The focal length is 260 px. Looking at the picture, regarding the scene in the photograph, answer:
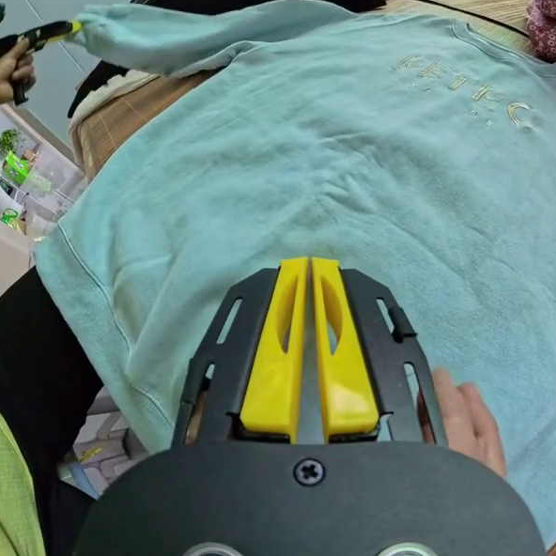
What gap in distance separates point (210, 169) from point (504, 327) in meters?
0.292

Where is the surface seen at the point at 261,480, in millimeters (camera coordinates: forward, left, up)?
(44, 5, -41)

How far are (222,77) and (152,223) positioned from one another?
25.2 cm

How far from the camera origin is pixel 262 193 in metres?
0.220

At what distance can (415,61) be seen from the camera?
0.782 ft

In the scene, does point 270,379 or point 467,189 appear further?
point 467,189

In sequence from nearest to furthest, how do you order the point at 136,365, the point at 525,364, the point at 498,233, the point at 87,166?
the point at 525,364, the point at 498,233, the point at 136,365, the point at 87,166

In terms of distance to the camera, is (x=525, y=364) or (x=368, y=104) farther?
(x=368, y=104)

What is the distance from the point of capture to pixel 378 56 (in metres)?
0.261

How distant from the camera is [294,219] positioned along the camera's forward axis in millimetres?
199

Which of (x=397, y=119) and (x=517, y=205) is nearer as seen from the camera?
(x=517, y=205)

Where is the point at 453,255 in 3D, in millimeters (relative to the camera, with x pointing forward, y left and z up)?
(156, -122, 15)

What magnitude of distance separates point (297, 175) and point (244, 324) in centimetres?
16.9

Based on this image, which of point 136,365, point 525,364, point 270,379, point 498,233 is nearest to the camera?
point 270,379

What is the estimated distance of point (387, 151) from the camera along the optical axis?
0.197 meters

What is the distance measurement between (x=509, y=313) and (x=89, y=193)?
17.90 inches

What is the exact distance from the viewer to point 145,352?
197mm

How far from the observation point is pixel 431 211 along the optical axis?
17.0cm

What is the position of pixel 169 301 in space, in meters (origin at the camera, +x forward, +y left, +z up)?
(0.199, 0.086, -0.019)

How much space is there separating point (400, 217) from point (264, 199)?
11.2cm

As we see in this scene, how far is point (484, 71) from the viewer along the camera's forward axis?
7.96 inches

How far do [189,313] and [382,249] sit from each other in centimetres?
15.0

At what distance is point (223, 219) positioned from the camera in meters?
0.221
